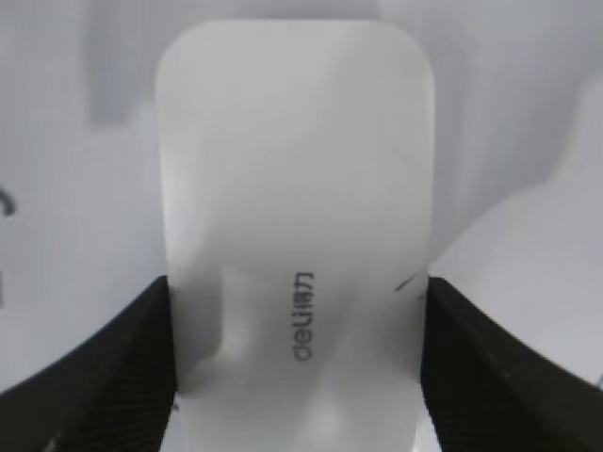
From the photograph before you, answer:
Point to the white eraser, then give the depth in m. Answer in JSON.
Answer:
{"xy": [293, 188], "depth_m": 0.104}

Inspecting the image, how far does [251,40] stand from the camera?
0.10 m

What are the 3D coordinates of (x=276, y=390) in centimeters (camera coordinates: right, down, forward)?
(-0.7, 4.6, 11.8)

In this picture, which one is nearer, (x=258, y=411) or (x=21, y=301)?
(x=258, y=411)

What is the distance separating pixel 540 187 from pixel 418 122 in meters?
0.06

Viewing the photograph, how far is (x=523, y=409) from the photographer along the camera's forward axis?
68 mm

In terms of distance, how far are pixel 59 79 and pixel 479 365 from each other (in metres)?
0.12

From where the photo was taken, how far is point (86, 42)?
12.0cm

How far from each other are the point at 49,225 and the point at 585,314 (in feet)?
0.55

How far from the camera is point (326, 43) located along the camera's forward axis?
0.10 meters

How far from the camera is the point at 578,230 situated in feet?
0.47

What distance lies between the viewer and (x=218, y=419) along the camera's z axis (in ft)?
0.39

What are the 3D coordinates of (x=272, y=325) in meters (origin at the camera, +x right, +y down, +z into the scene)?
(-0.007, 0.028, 0.112)

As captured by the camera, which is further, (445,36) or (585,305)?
(585,305)

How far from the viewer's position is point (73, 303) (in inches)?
5.56

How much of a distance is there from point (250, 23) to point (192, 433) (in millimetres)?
100

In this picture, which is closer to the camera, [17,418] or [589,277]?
[17,418]

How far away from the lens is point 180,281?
0.354 ft
